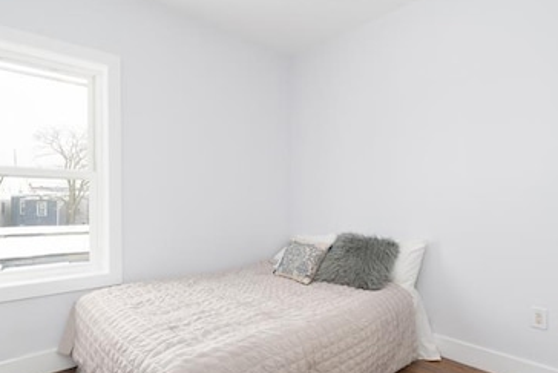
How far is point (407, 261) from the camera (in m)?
2.486
